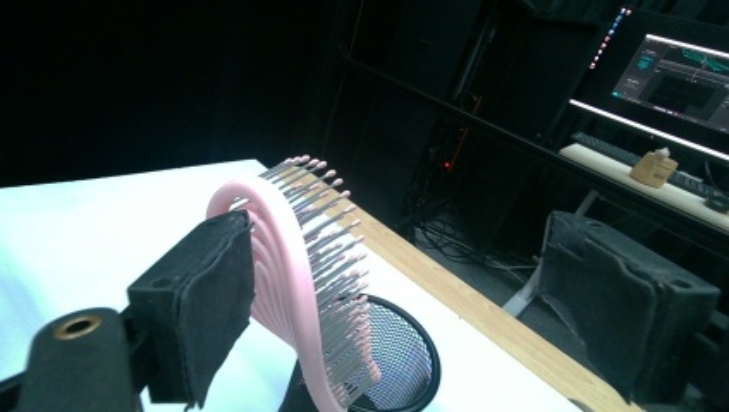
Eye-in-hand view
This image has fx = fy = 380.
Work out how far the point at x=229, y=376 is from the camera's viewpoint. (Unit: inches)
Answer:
11.2 inches
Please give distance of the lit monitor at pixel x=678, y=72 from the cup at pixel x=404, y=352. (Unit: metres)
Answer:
1.501 metres
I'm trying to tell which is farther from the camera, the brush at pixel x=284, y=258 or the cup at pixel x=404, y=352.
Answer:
The cup
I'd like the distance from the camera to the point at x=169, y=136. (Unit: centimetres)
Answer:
122.8 centimetres
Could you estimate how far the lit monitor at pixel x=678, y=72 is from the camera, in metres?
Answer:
1.226 metres
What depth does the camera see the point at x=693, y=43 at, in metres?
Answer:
1.186 metres
